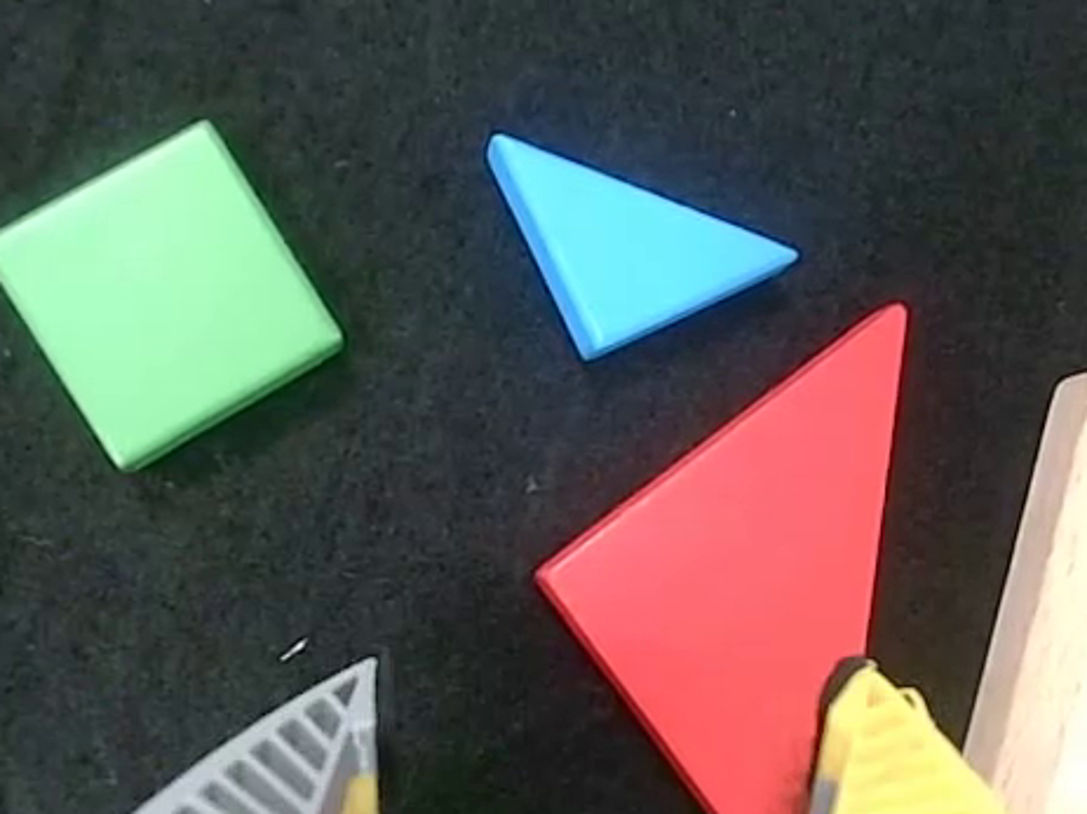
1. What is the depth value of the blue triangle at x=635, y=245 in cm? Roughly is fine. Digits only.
15
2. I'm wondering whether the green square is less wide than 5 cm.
Yes
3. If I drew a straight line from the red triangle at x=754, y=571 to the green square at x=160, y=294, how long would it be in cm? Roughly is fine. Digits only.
9
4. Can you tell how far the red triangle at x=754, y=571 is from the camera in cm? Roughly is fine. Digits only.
15
